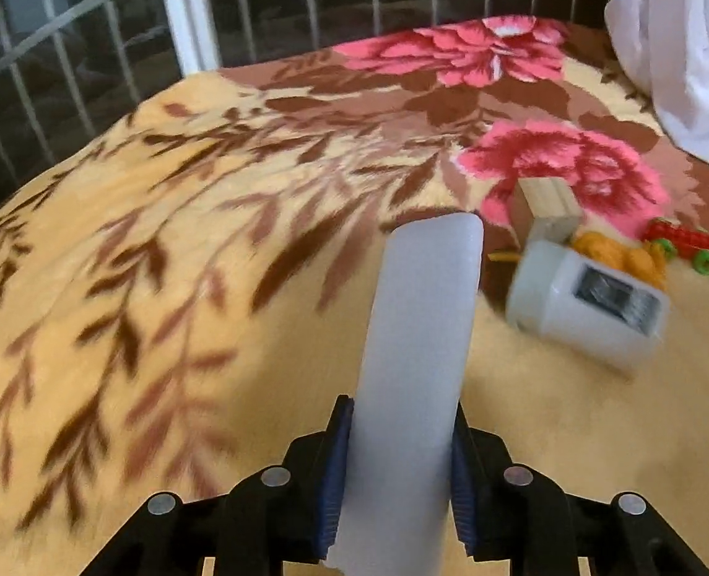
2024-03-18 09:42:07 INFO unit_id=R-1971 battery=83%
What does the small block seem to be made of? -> Wood.
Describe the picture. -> A black gripper holds a long whitish strip above a yellow floral blanket, with a few small objects lying to the right.
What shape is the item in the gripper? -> It is a long, flat strip with rounded corners.
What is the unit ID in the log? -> The unit ID is R-1971.
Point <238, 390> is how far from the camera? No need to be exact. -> ~186 mm
